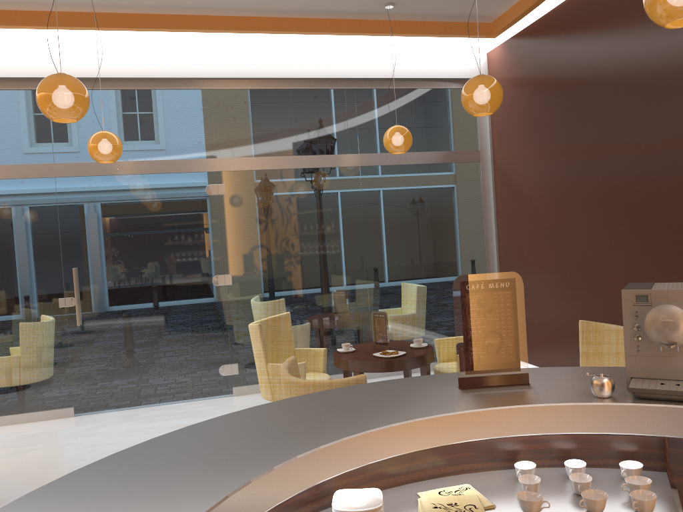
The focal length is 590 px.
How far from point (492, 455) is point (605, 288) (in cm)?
377

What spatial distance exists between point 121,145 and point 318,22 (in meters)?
2.44

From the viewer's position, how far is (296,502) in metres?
1.81

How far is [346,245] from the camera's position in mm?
6878

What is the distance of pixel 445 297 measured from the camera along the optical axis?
23.6 feet

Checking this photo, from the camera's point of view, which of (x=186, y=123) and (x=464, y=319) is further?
(x=186, y=123)

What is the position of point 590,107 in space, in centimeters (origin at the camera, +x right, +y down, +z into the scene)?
(227, -136, 538)

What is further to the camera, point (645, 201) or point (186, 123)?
point (186, 123)

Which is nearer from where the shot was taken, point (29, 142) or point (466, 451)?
point (466, 451)

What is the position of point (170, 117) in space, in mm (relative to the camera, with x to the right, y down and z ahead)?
(-1844, -1491, 6374)

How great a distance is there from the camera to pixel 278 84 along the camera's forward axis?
6.65m

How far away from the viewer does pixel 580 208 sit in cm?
564

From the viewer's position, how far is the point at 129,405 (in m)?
6.31

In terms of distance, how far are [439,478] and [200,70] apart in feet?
17.9

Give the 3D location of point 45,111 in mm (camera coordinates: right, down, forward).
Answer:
(-1753, -856, 3506)

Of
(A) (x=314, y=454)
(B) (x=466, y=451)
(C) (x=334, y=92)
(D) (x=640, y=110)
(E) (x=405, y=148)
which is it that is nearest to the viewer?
(A) (x=314, y=454)

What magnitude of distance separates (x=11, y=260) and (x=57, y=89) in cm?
324

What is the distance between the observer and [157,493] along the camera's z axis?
1406 millimetres

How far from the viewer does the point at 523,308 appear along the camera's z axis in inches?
84.8

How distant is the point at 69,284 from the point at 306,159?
2.86 m

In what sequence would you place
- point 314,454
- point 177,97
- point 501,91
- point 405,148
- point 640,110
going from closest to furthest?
point 314,454
point 501,91
point 640,110
point 405,148
point 177,97

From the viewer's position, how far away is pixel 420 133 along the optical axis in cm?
709

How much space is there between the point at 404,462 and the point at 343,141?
5246 millimetres
